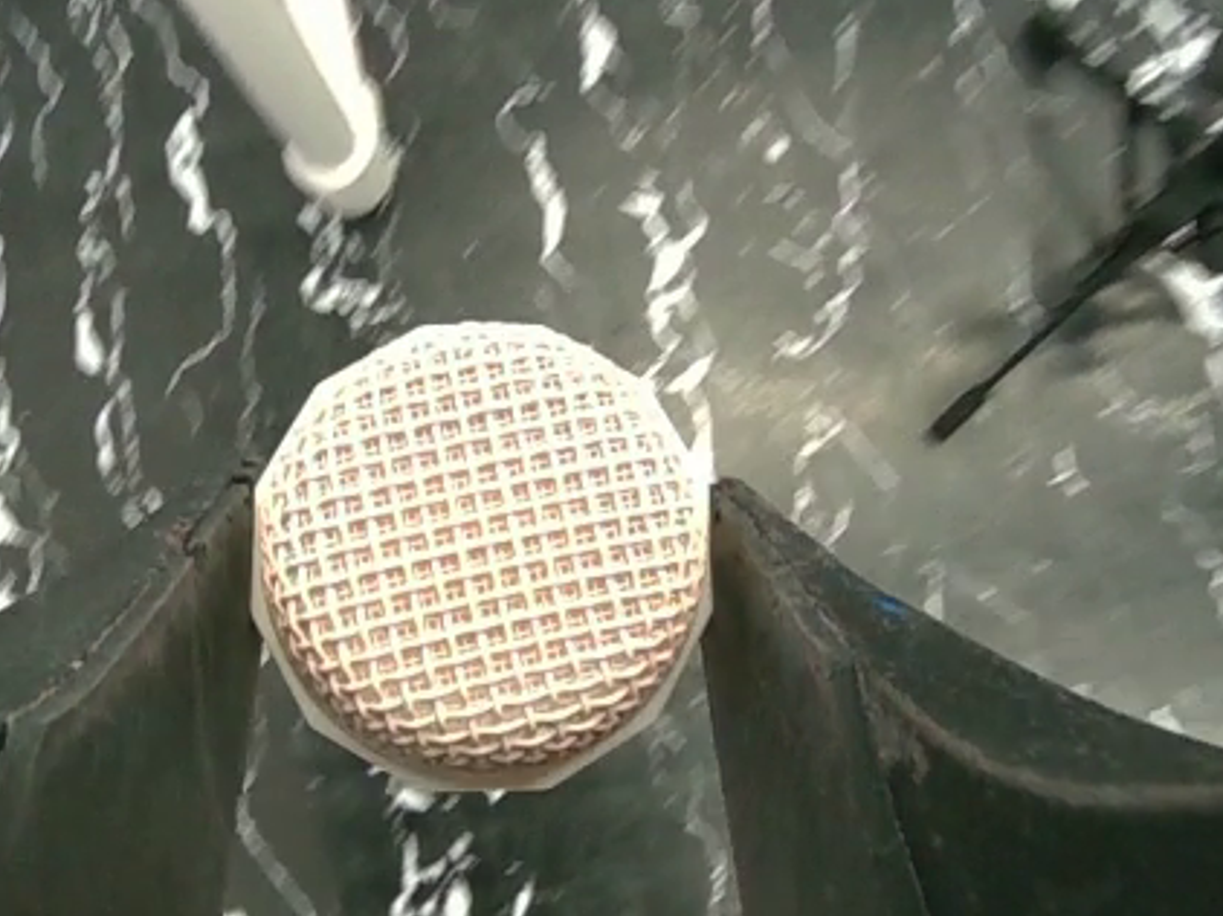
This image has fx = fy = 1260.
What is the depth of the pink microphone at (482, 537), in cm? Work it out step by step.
True span ~ 4.7 cm
Edge pixels: (482, 323), (482, 789)
Apparent span = 789 - 323 = 466 px
Distance = focal length * true span / apparent span = 1260 * 4.7 / 466 = 12.7 cm
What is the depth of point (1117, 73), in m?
0.49
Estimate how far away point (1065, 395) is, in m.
0.46
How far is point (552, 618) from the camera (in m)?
0.12
